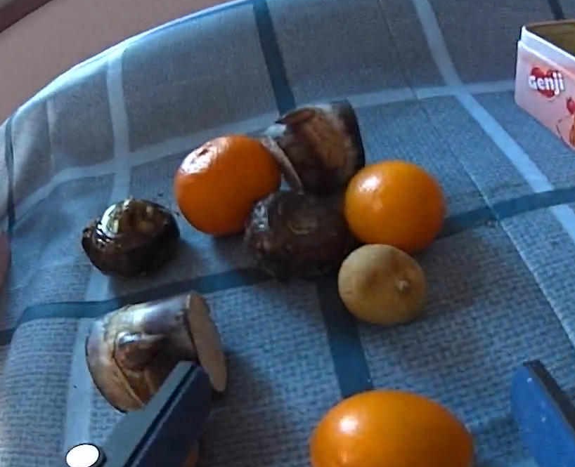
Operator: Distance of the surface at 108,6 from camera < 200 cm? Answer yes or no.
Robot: Yes.
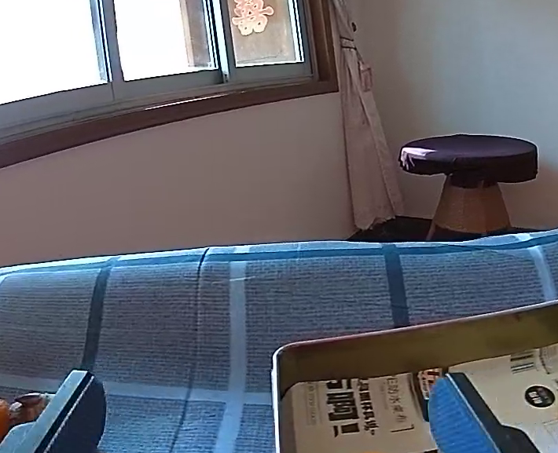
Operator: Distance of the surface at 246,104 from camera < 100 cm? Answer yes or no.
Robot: No.
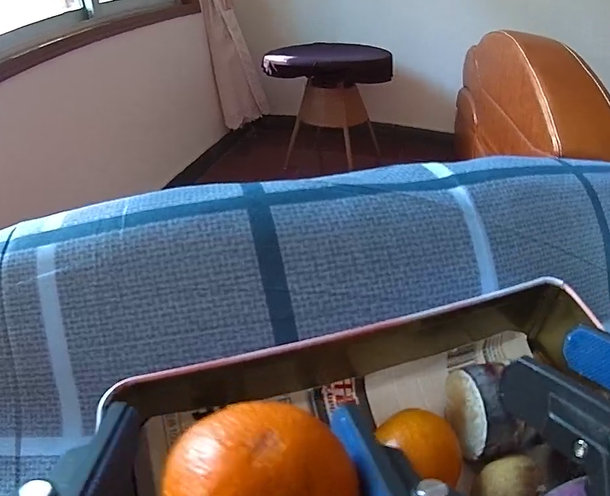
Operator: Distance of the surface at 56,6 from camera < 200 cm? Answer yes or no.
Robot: Yes.
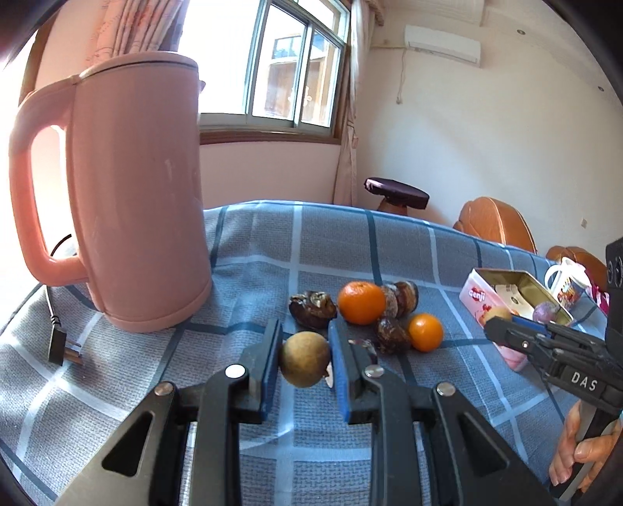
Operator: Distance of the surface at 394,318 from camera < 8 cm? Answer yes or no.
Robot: No.
